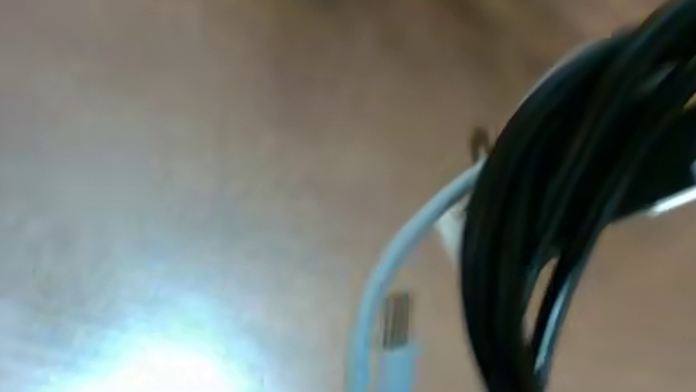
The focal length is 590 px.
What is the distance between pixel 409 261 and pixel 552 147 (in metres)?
0.130

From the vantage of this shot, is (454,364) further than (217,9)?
Yes

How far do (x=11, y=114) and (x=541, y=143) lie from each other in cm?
15.8

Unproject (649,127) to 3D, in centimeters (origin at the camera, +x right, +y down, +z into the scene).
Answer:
(4.6, -1.0, 8.7)

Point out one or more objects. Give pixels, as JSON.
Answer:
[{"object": "white cable", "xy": [389, 313]}, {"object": "black cable", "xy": [561, 232]}]

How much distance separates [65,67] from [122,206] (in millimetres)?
44

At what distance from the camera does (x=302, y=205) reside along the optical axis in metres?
0.202

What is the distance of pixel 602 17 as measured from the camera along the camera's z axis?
212 mm

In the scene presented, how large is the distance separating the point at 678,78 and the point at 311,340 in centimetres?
15.7

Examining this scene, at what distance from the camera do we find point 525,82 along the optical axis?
0.210 m

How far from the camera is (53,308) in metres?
0.192

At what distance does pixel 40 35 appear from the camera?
0.586 feet

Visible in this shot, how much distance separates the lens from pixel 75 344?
0.641ft

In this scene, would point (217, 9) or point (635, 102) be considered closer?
point (635, 102)

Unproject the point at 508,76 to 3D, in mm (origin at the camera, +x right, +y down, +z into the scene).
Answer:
(57, -42, 209)

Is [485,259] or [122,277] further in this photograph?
[122,277]

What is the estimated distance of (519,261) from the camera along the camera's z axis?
0.283 ft

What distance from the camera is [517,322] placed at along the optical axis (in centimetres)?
8.6
